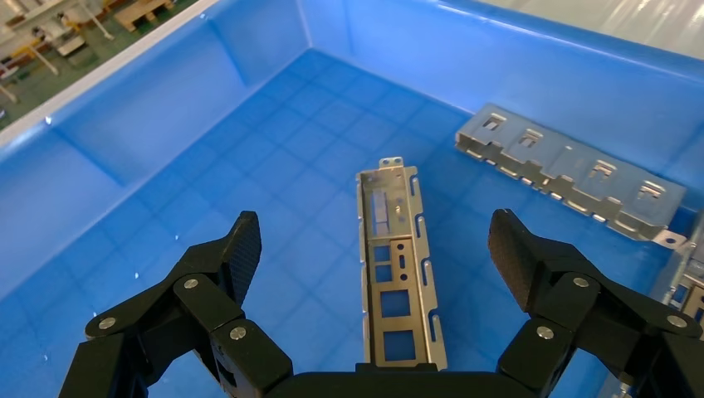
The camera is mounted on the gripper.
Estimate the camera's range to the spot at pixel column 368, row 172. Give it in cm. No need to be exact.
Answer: Roughly 21 cm.
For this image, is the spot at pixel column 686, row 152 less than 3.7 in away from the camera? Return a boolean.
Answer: False
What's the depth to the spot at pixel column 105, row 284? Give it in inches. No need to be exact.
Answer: It's about 9 in away.
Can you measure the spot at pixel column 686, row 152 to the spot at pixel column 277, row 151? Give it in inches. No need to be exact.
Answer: They're about 9 in apart.
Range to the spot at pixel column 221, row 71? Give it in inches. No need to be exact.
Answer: 11 in.
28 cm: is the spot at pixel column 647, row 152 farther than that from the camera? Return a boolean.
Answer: False
